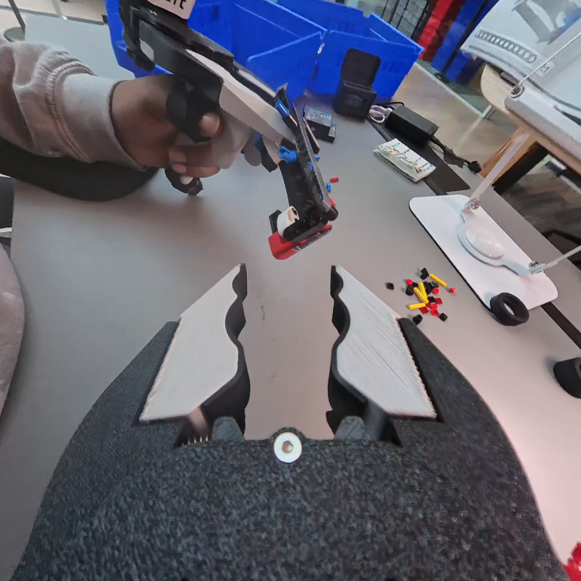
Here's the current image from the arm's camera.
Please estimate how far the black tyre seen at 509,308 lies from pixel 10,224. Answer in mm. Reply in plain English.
Straight-line distance, the black tyre seen at 509,308 to pixel 10,224: 593 millimeters.
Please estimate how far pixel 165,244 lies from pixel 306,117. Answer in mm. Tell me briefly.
Straight-line distance, pixel 165,244 to pixel 306,117: 349 millimeters.
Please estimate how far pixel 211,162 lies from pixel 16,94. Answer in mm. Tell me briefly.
Straight-line distance, pixel 211,162 to pixel 16,94: 166 millimeters.
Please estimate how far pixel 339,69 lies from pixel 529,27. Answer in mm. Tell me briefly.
Straight-line distance, pixel 339,69 to pixel 529,27: 343 millimeters.
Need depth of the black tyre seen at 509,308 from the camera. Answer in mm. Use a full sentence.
From the lens, the black tyre seen at 509,308 is about 325 millimeters away.
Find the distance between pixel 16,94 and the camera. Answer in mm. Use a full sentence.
The z-distance from the camera to pixel 16,94 is 208 millimeters.
